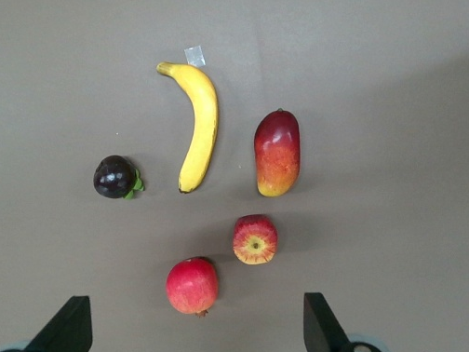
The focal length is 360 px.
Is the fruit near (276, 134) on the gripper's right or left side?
right
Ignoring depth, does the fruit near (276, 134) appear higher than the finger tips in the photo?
yes
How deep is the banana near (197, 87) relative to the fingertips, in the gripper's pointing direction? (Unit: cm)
34.4 cm
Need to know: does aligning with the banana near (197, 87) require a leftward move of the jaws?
yes
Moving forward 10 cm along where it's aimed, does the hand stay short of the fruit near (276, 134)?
yes
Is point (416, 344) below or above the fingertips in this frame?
below
